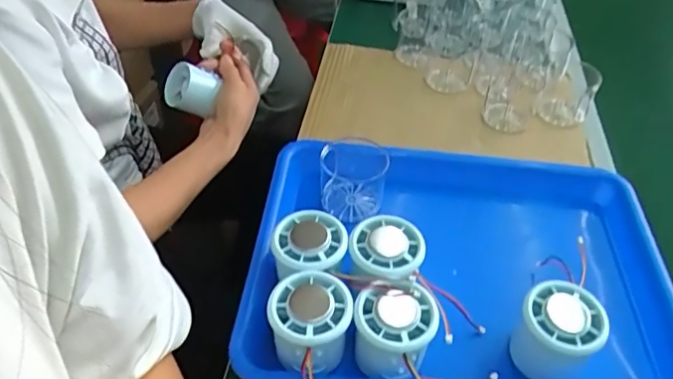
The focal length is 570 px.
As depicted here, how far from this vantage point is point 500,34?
2.278 feet

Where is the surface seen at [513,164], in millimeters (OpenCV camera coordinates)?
(164, -23, 519)

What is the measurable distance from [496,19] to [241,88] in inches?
13.32

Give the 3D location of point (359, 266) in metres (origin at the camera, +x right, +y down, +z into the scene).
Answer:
(0.017, 0.055, 0.409)

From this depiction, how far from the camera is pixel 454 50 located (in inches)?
28.56

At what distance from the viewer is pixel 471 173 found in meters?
0.531

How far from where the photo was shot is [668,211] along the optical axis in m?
0.827

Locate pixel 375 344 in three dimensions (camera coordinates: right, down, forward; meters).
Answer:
(0.025, 0.100, 0.368)

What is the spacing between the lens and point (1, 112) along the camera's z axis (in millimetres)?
243

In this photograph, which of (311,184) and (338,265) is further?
(311,184)

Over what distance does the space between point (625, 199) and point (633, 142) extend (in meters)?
0.255

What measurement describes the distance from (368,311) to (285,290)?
0.058 meters

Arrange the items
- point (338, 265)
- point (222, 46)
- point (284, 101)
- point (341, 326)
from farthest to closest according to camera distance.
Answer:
point (284, 101), point (222, 46), point (338, 265), point (341, 326)

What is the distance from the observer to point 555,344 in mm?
371

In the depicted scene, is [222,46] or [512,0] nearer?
[222,46]

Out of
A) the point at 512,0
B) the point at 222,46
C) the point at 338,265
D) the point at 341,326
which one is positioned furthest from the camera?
the point at 512,0

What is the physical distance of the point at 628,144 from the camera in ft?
2.441

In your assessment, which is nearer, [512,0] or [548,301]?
[548,301]

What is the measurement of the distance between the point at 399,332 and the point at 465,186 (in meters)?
0.216

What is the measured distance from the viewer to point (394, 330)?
0.372 metres

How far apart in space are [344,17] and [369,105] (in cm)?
24.8

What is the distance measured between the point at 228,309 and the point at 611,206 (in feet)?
2.068

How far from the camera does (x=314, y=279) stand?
1.288ft
